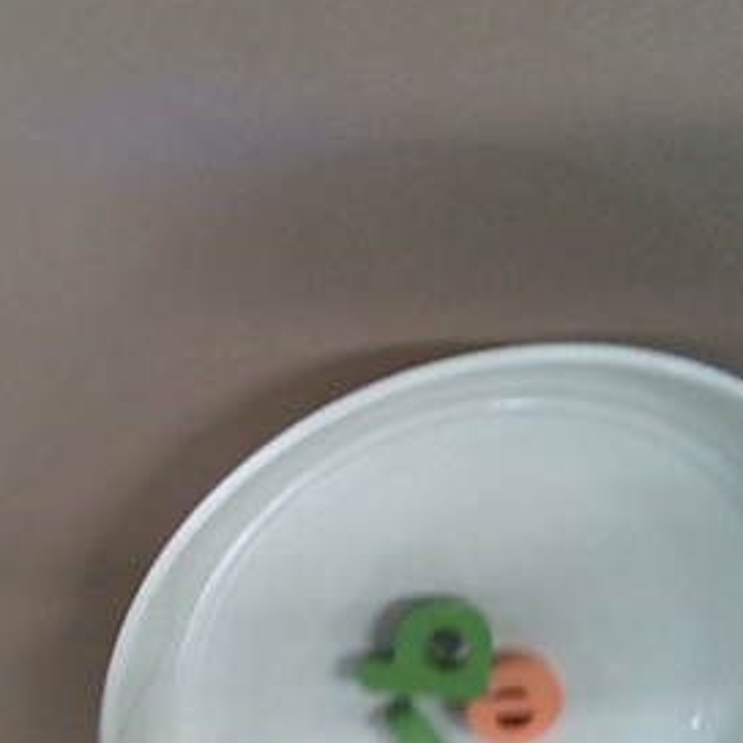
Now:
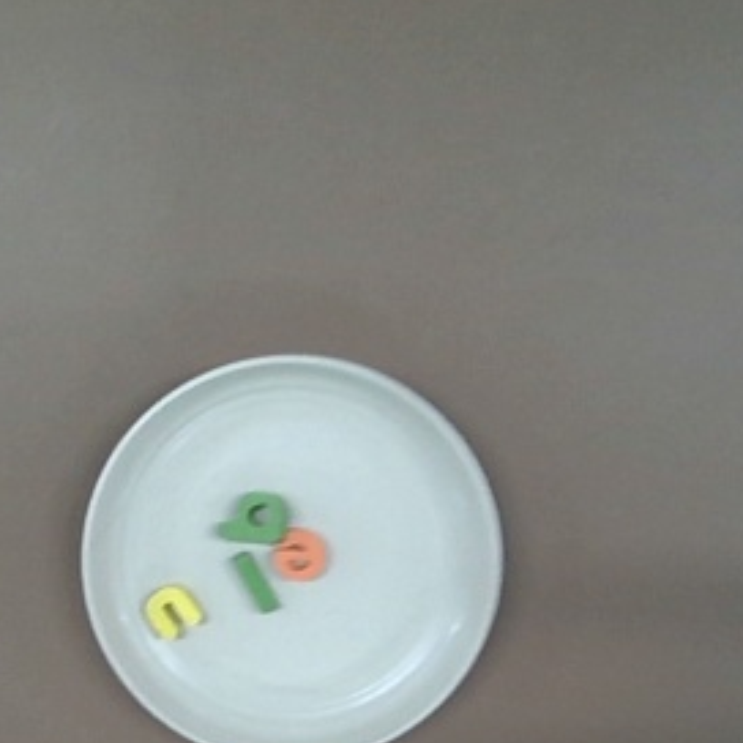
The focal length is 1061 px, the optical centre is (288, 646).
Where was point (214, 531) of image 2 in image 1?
[352, 667]
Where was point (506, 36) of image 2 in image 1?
out of view
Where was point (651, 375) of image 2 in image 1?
out of view
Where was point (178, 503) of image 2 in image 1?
[278, 627]
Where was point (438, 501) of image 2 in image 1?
out of view
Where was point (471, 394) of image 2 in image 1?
out of view
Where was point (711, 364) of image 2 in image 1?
out of view
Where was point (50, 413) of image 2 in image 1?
out of view
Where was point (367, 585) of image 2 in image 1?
[633, 739]
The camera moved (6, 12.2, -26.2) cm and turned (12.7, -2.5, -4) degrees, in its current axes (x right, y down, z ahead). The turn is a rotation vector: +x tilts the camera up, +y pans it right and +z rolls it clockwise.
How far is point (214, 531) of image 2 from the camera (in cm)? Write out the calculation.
In image 1: (352, 667)
Lens distortion: small
Corrected for the turn = (352, 667) rotated by (-12.7, 2.5, 4) degrees = (391, 914)
Disparity in y = 914 − 531 = 383 px
Pixels from centre = 914 − 646 = 268 px
Depth = (focal length × move down − pixels from centre × move ahead) / disparity = (1061 × 12.2 − 268 × (-26.2)) / 383 = (12944.2 − (-7021.6)) / 383 = 19965.8 / 383 = 52.1 cm
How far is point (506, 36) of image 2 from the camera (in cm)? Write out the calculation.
In image 1: out of view, so can't triangulate
Depth by eye ≈ 45.9 cm
